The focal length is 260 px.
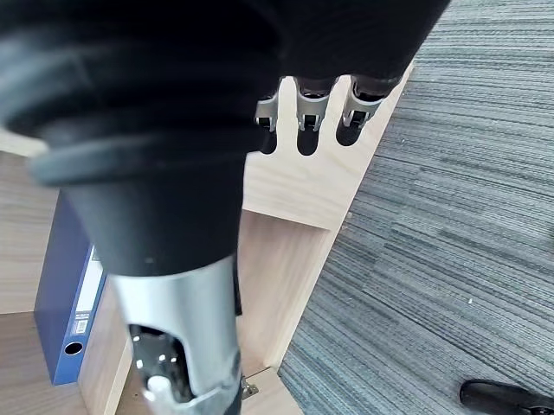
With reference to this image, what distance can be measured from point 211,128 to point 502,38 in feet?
2.587

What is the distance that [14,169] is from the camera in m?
0.441

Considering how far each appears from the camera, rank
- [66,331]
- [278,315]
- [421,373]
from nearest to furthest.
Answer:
[66,331] → [421,373] → [278,315]

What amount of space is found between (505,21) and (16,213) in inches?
41.17

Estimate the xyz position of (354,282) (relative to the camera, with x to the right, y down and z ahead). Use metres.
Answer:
(0.215, 0.165, 0.661)

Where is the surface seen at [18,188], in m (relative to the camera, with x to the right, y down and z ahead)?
(-0.442, -0.049, 0.457)

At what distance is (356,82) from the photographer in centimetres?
13.4

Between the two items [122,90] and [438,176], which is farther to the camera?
[438,176]

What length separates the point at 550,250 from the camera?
1.473ft

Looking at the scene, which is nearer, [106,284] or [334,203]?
[106,284]

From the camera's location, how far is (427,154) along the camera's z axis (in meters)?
0.603

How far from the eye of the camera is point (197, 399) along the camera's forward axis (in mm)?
63

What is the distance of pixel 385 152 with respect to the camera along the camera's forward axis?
0.662 meters

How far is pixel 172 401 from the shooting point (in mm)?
63

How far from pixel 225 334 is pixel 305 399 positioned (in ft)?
2.584

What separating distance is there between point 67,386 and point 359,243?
0.659 meters

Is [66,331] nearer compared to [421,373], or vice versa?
[66,331]

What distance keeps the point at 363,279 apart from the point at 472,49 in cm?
57.5

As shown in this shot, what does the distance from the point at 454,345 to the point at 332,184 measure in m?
0.405

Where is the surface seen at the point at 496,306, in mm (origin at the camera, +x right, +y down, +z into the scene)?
(427, 169, 485)

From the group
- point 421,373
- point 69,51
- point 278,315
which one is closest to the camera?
point 69,51

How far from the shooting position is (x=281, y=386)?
2.198 feet

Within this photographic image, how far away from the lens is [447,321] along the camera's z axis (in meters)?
0.529
